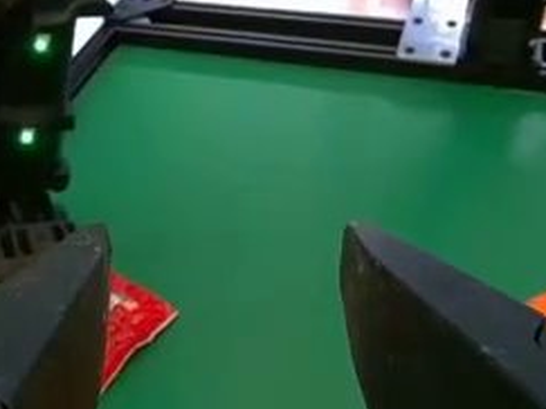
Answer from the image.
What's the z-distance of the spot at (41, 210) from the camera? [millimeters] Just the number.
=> 411
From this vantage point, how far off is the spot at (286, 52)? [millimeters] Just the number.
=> 688
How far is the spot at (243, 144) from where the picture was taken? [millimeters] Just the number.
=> 600
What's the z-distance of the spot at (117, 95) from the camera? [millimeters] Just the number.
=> 654
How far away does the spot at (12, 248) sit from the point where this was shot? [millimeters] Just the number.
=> 379
